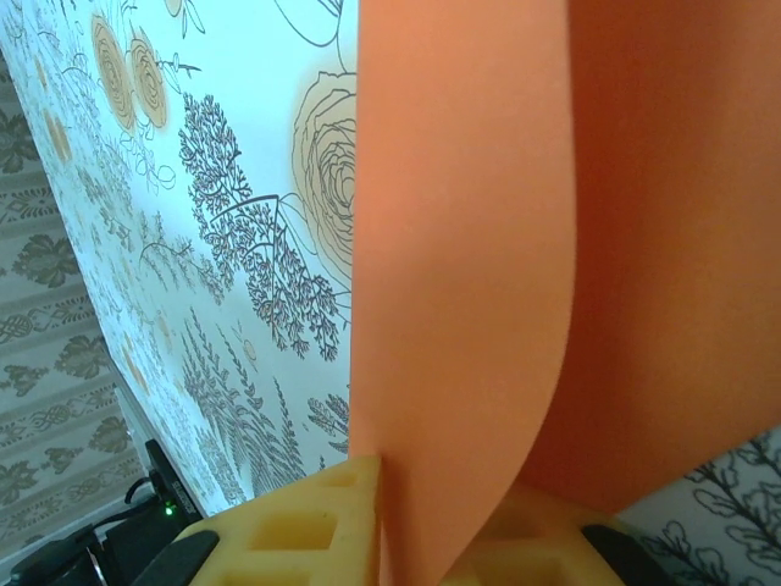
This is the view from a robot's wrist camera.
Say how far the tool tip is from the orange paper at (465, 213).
Estimated at 6cm.
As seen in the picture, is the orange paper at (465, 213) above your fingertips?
Yes.
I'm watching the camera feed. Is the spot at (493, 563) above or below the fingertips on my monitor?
The spot at (493, 563) appears below the fingertips in the image.
